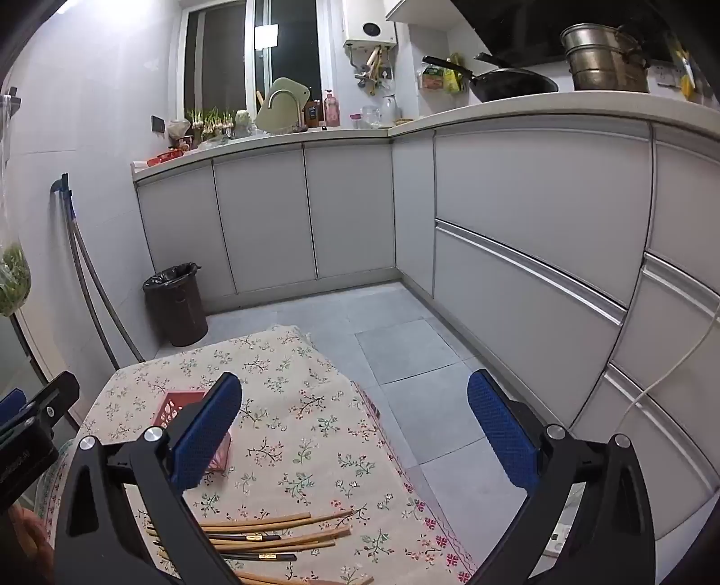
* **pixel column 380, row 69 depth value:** 135.3 centimetres.
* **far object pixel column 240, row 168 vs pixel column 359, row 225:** Pixel column 359, row 225.
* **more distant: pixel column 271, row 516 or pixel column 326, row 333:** Pixel column 326, row 333.
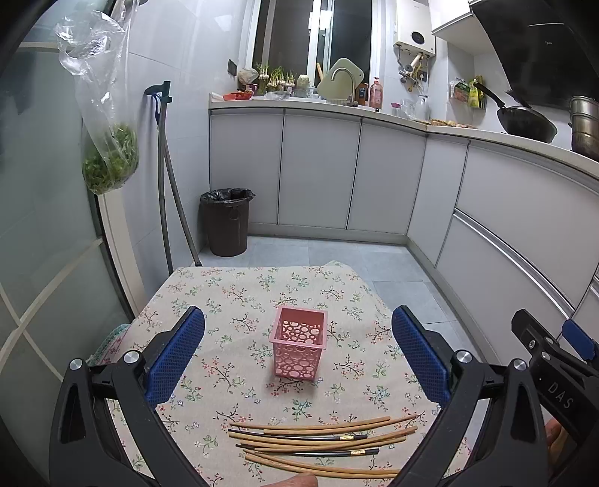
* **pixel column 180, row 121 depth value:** 75.3 centimetres.
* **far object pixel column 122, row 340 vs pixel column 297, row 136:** Pixel column 297, row 136.
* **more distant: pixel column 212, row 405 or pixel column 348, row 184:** Pixel column 348, row 184.
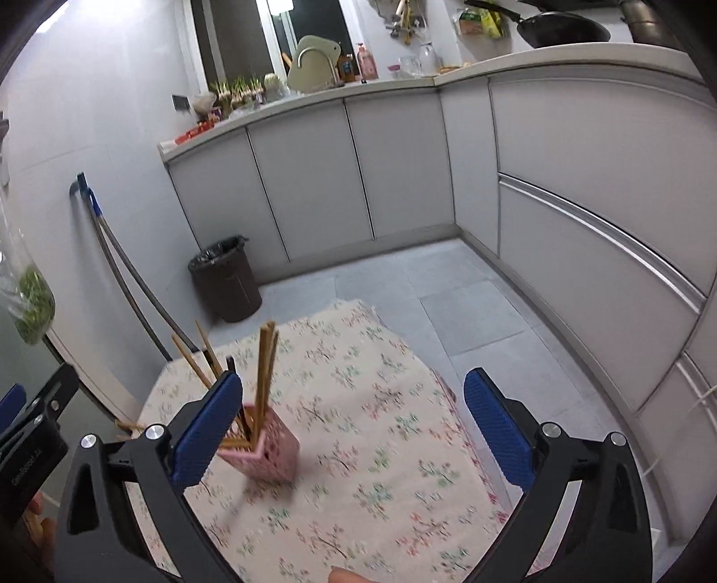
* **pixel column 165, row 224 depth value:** 89.6 centimetres.
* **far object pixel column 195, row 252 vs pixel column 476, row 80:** Pixel column 195, row 252.
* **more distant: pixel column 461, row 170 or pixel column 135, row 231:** Pixel column 461, row 170.
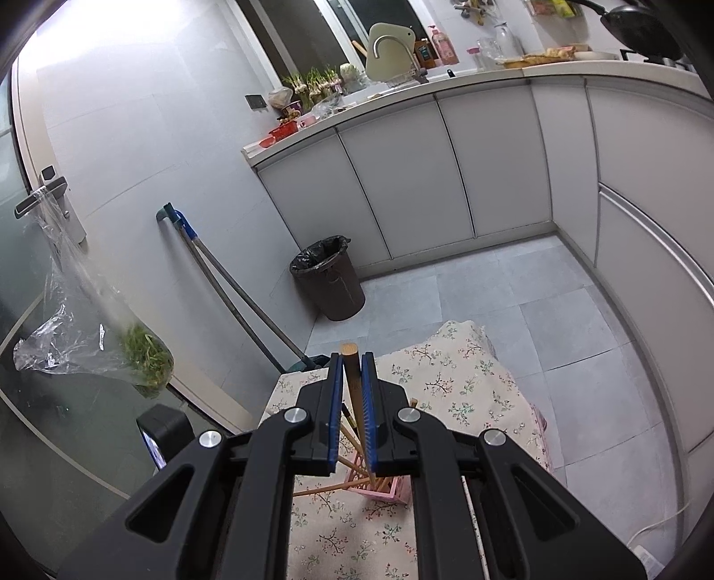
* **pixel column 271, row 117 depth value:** 127.4 centimetres.
